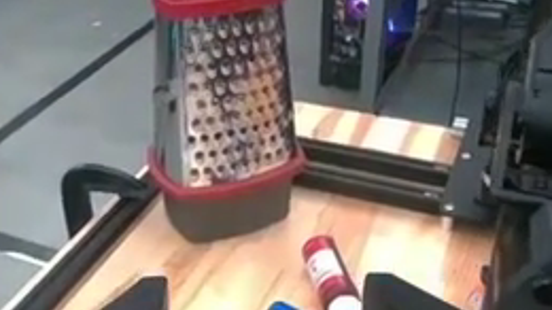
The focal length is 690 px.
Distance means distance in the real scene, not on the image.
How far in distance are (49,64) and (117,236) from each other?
8.973ft

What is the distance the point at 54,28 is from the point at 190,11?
3281 millimetres

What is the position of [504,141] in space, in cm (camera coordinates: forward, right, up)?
(37.5, 11.9, 0.7)

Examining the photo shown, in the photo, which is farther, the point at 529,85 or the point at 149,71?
the point at 149,71

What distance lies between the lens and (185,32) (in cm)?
60.8

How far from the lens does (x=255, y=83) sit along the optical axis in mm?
653

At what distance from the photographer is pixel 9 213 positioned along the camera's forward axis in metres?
2.207

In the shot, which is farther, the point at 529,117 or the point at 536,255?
the point at 529,117

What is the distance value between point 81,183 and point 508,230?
525mm

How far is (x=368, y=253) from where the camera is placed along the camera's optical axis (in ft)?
2.325

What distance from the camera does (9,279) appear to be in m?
1.935

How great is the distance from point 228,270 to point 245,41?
226 mm

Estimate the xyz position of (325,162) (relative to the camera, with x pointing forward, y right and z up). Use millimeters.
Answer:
(834, 57, -9)

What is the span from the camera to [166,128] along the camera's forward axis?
67.2 centimetres

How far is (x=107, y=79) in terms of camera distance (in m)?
3.106

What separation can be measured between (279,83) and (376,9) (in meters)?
1.612

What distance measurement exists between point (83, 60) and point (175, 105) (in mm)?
2775

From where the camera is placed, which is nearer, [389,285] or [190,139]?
[389,285]

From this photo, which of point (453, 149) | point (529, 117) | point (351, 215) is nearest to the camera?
point (529, 117)

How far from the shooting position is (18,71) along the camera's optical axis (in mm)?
3176

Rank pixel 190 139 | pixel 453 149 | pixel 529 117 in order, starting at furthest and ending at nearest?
1. pixel 453 149
2. pixel 190 139
3. pixel 529 117

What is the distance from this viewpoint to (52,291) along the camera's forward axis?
0.638m

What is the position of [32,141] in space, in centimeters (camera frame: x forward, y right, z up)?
(262.6, -95.6, 5.5)
